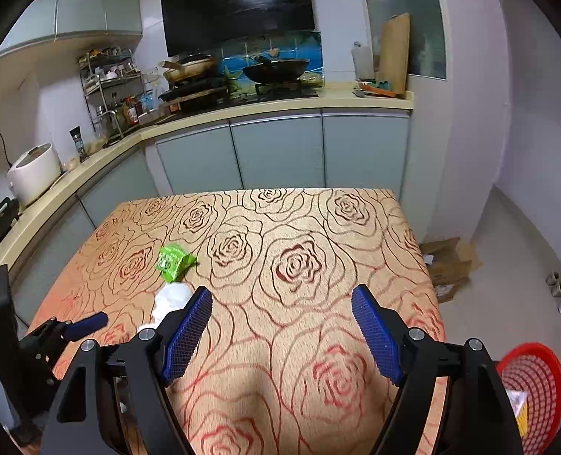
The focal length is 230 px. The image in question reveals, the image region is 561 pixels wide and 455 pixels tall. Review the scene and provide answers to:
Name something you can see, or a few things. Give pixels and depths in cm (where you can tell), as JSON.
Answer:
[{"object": "red mesh basket", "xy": [534, 387]}, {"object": "tissue", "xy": [172, 297], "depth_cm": 21.3}, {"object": "cardboard box", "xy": [449, 262], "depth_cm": 74.0}, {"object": "green wrapper", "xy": [174, 261], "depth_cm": 27.1}, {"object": "counter", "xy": [284, 104], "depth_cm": 76.4}]

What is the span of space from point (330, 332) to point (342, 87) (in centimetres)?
132.0

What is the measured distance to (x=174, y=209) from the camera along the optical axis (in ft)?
1.369

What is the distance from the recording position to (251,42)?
985 millimetres

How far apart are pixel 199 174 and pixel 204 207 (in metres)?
0.621

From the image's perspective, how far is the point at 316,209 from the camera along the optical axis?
1.168 feet

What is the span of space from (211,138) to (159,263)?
71.6 cm

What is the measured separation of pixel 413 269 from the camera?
0.236 metres

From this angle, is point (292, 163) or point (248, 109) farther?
point (292, 163)

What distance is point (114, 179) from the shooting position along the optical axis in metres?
0.687

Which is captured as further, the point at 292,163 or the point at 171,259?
the point at 292,163

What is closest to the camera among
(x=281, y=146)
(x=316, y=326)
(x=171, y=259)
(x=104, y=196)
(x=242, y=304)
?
(x=316, y=326)

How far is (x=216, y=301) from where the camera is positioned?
24.1cm

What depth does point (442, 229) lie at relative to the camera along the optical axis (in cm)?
75.9

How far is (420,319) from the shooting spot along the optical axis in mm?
186

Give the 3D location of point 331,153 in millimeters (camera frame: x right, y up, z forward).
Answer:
(206, 301, 875)

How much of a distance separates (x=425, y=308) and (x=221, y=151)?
89.4 cm

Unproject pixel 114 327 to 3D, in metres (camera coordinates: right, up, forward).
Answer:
(-0.216, -0.129, 0.213)
